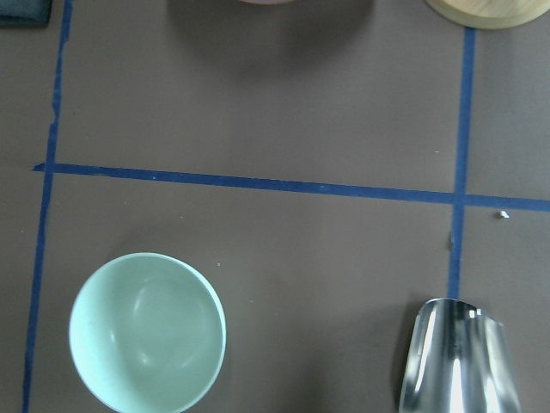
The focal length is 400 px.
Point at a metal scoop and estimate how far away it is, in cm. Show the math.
Pixel: (459, 366)
Edge pixels: (408, 355), (509, 355)
Size in pixels = 509 - 408 = 101 px
Actual size ≈ 8.8 cm
Distance from the camera = focal length × actual size / size in pixels = 400 × 8.8 / 101 = 34.9 cm
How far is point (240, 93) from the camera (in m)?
0.388
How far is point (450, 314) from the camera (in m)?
0.344
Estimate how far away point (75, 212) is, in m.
0.403
